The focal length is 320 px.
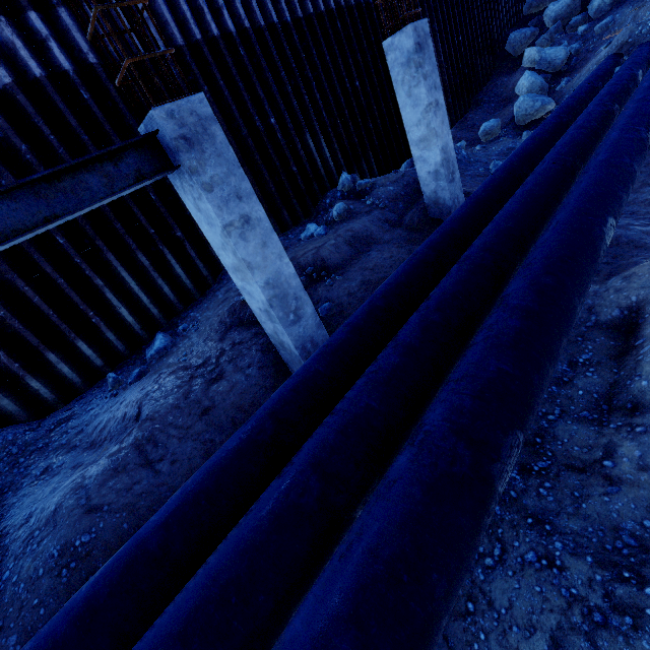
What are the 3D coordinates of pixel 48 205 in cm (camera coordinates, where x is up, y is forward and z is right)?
(109, 296, -252)

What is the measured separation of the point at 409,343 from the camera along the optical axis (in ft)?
10.4

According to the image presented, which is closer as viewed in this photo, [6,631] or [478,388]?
[478,388]

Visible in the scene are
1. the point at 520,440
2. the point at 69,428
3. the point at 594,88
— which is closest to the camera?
the point at 520,440

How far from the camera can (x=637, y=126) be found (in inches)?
209

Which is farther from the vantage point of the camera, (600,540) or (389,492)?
(600,540)

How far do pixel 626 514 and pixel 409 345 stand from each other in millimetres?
2457

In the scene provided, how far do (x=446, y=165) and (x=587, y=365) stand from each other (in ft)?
15.3

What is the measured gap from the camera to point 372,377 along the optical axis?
2998 millimetres

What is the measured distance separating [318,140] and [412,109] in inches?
173

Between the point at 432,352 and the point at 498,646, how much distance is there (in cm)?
245

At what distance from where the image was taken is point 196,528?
2607mm

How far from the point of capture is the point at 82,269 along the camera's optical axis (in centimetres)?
650

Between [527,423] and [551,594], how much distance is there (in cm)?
160

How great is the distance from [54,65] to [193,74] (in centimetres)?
267

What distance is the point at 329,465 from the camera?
2461 millimetres

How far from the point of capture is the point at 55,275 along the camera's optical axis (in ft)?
20.4

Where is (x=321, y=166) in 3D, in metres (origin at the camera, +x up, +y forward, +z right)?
(4.98, 10.19, -0.11)

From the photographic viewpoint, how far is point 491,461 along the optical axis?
6.91 feet

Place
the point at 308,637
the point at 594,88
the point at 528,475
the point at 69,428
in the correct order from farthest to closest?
the point at 594,88 → the point at 69,428 → the point at 528,475 → the point at 308,637

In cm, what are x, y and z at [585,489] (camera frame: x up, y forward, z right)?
(-165, 327, 262)

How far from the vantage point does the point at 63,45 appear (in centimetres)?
608

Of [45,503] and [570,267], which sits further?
[45,503]
